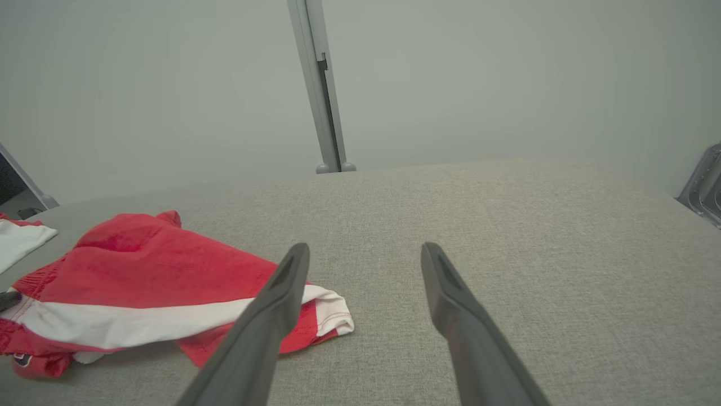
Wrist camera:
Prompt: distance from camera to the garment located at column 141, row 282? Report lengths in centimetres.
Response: It's 21.3 centimetres away.

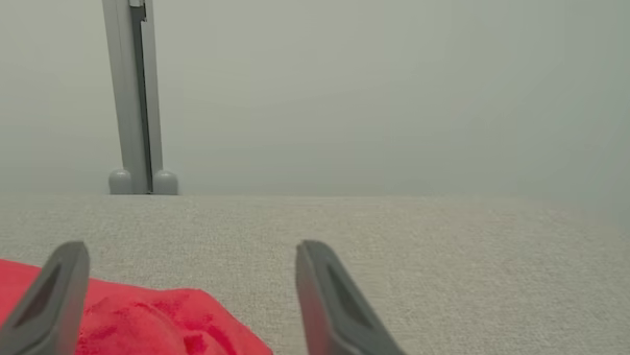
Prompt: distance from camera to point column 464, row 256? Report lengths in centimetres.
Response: It's 43.0 centimetres away.

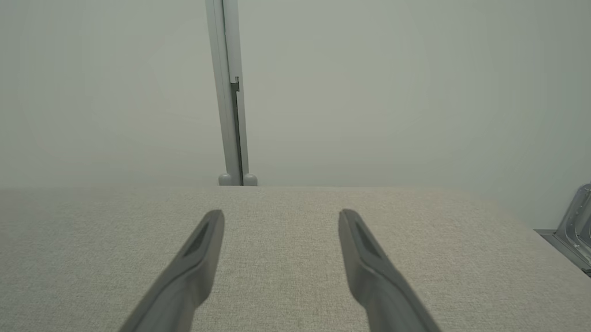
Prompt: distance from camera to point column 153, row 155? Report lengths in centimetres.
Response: It's 79.5 centimetres away.

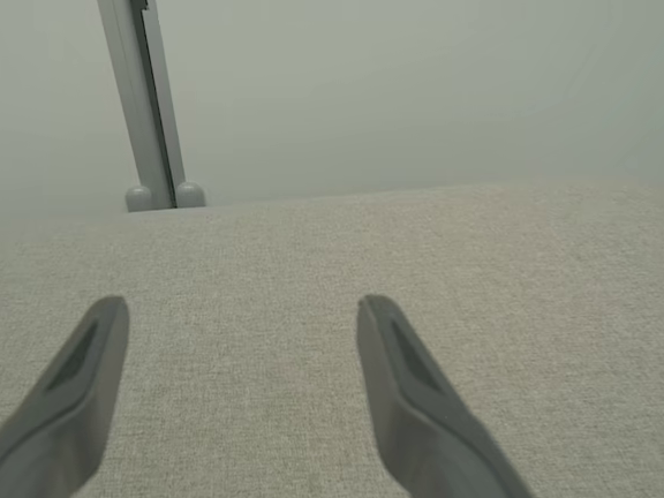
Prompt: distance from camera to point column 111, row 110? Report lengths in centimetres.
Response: It's 71.6 centimetres away.

